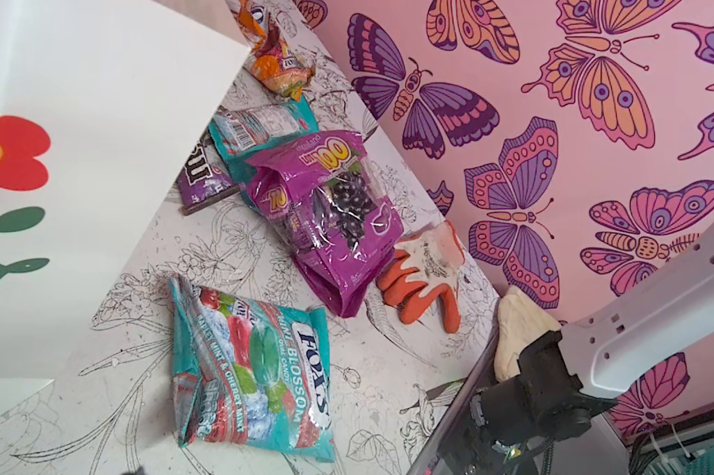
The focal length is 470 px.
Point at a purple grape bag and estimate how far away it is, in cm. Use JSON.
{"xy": [313, 189], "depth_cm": 46.7}
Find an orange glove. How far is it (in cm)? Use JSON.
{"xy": [420, 278], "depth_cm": 59.8}
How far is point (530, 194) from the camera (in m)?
0.78
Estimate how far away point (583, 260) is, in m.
0.76
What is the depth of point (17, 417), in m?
0.28
